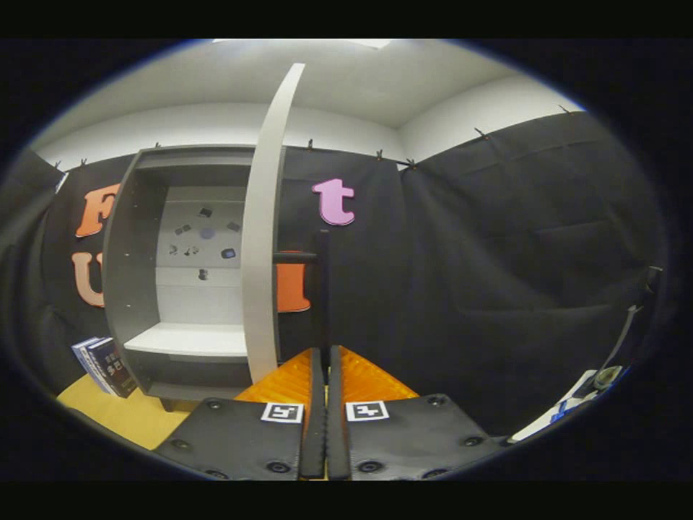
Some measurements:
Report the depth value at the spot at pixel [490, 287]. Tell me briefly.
The depth is 0.834 meters.
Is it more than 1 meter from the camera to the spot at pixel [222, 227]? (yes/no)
No.
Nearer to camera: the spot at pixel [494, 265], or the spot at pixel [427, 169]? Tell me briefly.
The spot at pixel [494, 265], I think.
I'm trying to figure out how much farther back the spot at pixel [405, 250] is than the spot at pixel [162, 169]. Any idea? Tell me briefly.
About 0.719 meters.
